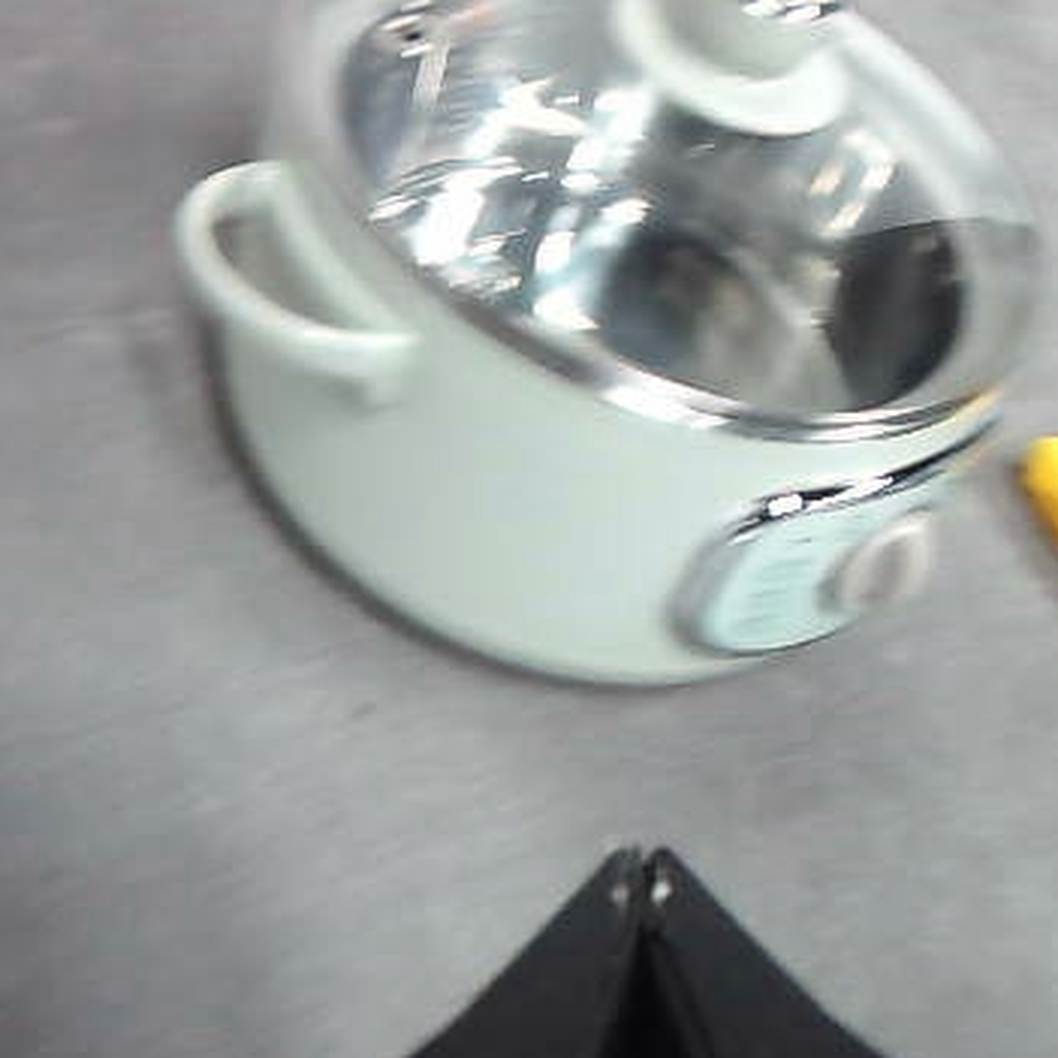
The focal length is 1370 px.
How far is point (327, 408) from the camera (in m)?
0.384
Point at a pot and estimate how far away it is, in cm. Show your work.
Pixel: (532, 471)
Edges: (268, 115), (961, 461)
Size in the image = √((961 - 268)² + (461 - 115)²) = 775 px
Real size ≈ 21.5 cm
Distance from the camera = focal length × real size / size in the image = 1370 × 21.5 / 775 = 38.0 cm
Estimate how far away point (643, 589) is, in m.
0.390
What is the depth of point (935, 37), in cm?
82.4
